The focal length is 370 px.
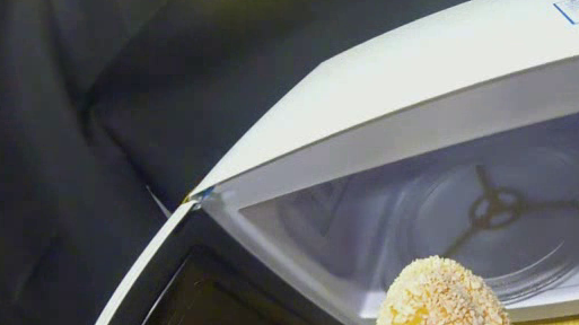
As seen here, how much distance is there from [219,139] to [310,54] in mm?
280

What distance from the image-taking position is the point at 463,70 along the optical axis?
0.497ft

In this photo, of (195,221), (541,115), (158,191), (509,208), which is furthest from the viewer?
(158,191)

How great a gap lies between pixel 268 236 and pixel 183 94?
520mm

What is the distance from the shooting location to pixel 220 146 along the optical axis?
0.74 metres

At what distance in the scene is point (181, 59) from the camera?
2.159 feet

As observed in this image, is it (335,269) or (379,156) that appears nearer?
(379,156)

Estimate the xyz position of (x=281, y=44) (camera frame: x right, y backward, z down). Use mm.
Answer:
(-26, -560, -210)

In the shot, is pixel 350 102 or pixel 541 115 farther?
pixel 350 102

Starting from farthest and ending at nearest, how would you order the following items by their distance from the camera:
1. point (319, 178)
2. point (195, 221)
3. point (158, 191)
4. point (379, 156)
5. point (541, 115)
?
point (158, 191)
point (195, 221)
point (319, 178)
point (379, 156)
point (541, 115)

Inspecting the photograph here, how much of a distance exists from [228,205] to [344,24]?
14.59 inches

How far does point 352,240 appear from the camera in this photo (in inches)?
14.47

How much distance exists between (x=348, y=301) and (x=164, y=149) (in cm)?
64.0

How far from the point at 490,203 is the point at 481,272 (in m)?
0.10

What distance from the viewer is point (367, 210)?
16.38 inches

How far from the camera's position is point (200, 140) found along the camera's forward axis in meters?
0.75

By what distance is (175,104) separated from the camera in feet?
2.38

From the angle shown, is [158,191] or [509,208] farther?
[158,191]

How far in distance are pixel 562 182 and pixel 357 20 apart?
14.67 inches

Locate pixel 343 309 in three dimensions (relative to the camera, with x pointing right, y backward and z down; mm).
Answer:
(42, -305, 151)

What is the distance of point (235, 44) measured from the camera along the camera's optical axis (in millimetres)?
595

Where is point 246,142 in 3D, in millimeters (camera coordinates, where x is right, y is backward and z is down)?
(-37, -303, -19)

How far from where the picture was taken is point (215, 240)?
0.832ft
